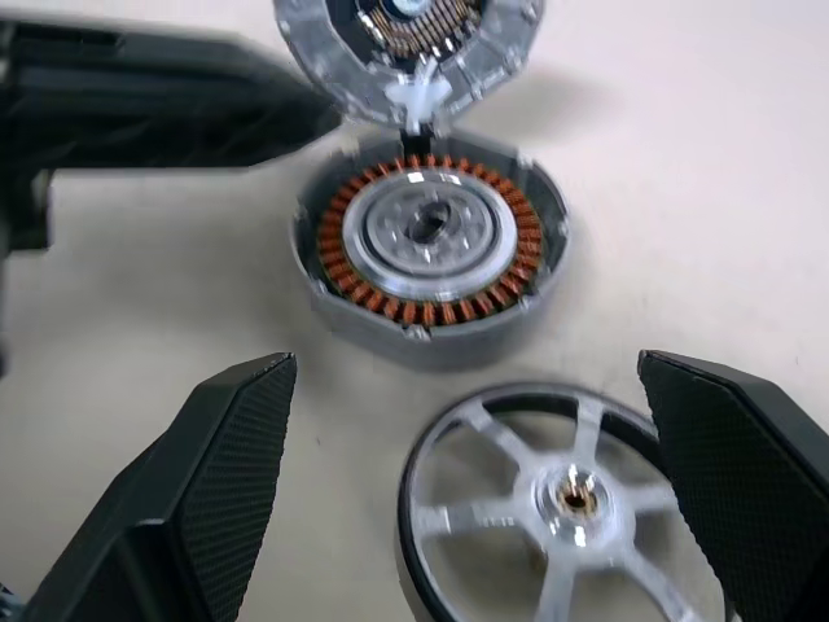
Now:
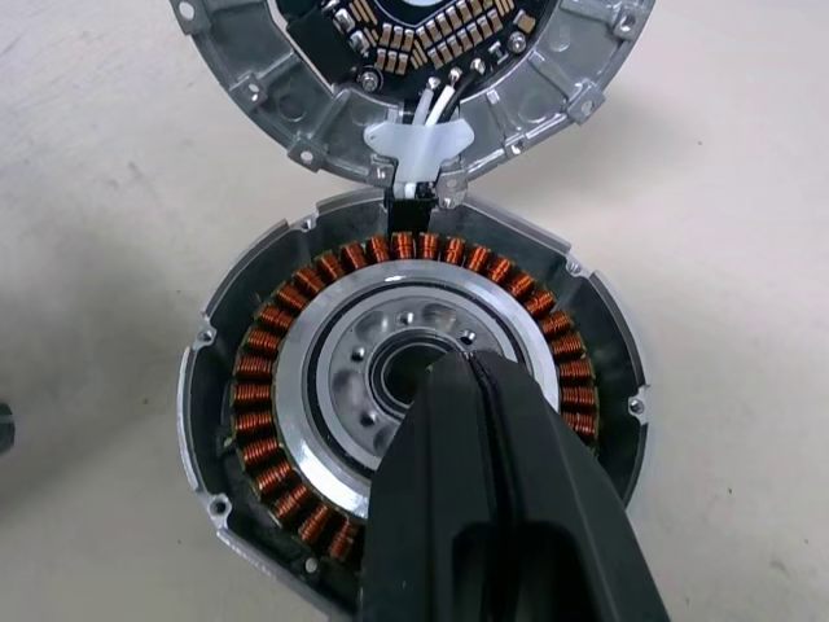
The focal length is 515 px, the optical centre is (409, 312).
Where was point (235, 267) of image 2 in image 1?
[313, 174]
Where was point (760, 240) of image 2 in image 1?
[666, 156]
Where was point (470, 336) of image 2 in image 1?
[461, 207]
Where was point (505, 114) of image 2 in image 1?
[470, 74]
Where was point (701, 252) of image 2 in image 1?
[623, 166]
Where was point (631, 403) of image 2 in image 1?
[561, 230]
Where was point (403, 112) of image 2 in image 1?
[407, 78]
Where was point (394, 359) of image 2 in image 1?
[416, 222]
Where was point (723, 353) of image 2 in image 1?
[639, 224]
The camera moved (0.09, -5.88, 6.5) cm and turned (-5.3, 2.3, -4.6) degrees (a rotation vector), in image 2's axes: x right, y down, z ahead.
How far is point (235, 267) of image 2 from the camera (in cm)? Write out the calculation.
Match in image 1: (313, 174)
Lens distortion: small
Without the rotation = (313, 174) rotated by (5.3, -2.3, 4.6) degrees = (302, 112)
Parallax in y = 112 − 267 = -155 px
Pixels from centre = 112 − 312 = -200 px
Depth = (focal length × move down − pixels from centre × move ahead) ÷ parallax = (515 × (-5.88) − (-200) × 6.5) ÷ (-155) = (-3028.2 − (-1300)) ÷ (-155) = -1728.2 ÷ (-155) = 11.1 cm
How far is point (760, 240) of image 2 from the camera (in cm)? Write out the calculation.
Match in image 1: (666, 156)
Lens distortion: small
Without the rotation = (666, 156) rotated by (5.3, -2.3, 4.6) degrees = (662, 127)
Parallax in y = 127 − 240 = -113 px
Pixels from centre = 127 − 312 = -185 px
Depth = (focal length × move down − pixels from centre × move ahead) ÷ parallax = (515 × (-5.88) − (-185) × 6.5) ÷ (-113) = (-3028.2 − (-1202.5)) ÷ (-113) = -1825.7 ÷ (-113) = 16.2 cm
